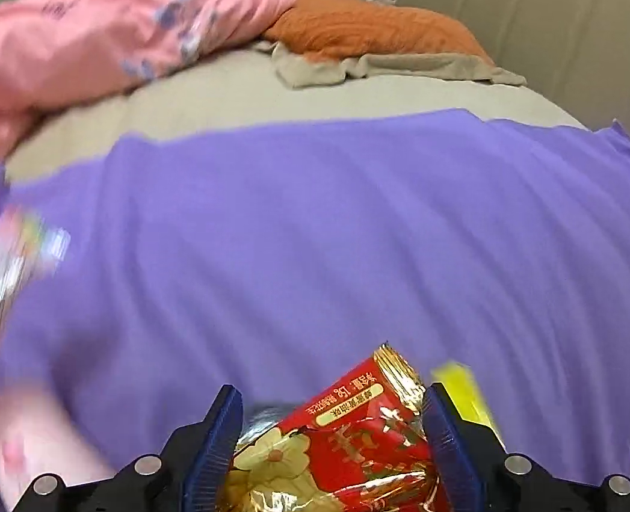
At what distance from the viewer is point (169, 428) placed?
0.443ft

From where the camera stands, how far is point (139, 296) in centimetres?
18.4

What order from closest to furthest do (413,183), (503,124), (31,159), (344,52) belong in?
(413,183) → (31,159) → (503,124) → (344,52)

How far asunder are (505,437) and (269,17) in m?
0.72

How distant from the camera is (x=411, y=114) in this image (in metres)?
0.39

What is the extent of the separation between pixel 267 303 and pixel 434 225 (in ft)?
0.42

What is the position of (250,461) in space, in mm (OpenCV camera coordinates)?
(-20, 60, 96)

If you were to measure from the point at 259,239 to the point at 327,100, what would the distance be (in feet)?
0.88

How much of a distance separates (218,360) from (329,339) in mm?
53

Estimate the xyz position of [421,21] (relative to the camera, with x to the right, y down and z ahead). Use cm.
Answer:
(17.8, -41.9, 54.0)

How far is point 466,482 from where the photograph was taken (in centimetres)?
6.6

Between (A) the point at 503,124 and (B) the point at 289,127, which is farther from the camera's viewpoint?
(A) the point at 503,124

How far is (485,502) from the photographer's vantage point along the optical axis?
0.189 feet

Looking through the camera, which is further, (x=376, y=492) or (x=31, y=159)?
(x=31, y=159)

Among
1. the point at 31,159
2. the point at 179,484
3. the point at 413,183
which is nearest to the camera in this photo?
the point at 179,484

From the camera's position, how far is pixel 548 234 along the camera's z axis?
242 millimetres

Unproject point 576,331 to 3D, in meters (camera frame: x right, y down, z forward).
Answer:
(0.155, 0.041, 0.177)

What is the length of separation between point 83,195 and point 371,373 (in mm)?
270

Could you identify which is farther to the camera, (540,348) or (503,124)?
(503,124)

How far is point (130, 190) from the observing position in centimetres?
25.6

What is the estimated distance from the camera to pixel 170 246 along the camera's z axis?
0.21 meters

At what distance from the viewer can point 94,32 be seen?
1.190 ft

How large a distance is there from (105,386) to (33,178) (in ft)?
0.92
